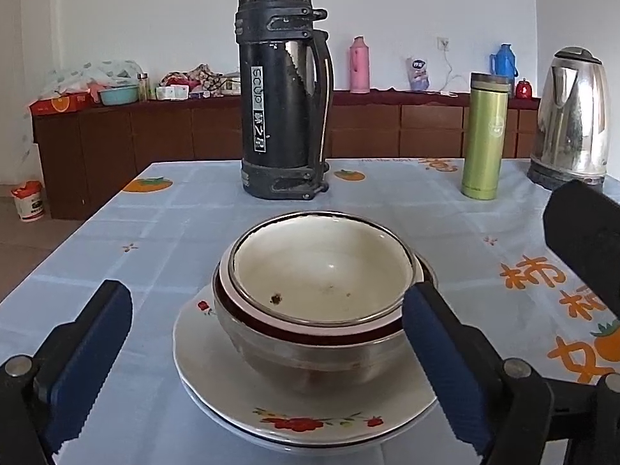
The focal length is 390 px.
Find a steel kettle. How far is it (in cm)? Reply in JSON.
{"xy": [571, 122], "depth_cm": 51.3}
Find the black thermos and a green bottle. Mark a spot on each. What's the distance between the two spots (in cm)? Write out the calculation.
Black thermos: at (284, 84), depth ≈ 52.0 cm
Green bottle: at (486, 138), depth ≈ 50.7 cm
Difference across the image ≈ 30.5 cm
Depth difference = 52.0 − 50.7 = 1.3 cm
Distance = √(difference across the image² + depth difference²) = √(30.5² + 1.3²) = 30.5 cm
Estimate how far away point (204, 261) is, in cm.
40.0
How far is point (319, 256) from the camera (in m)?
0.26
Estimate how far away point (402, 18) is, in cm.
235.3
